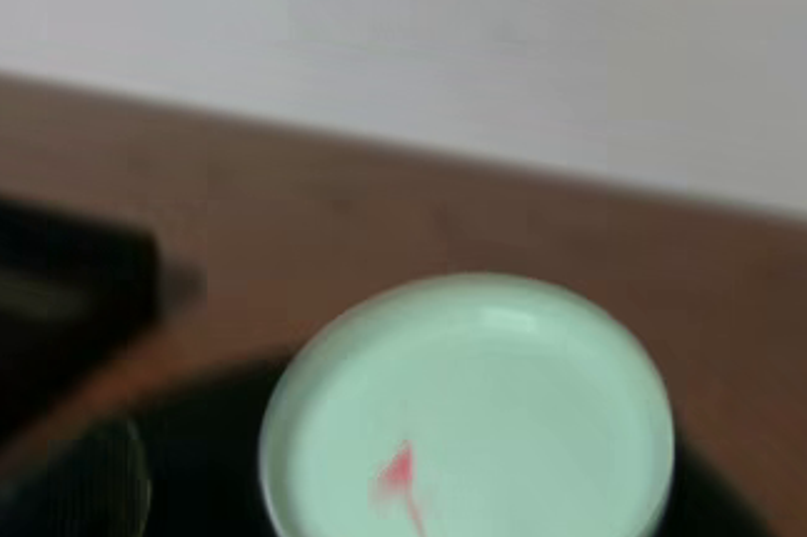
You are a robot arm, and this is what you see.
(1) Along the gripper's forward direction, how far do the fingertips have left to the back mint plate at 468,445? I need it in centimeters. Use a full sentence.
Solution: Counting only the direction the gripper points, the back mint plate at 468,445 is ahead of the jaw tips by 21.8 cm.
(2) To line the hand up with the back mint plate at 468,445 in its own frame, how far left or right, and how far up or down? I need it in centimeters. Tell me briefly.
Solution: Go 2.6 cm left and 20.5 cm down.
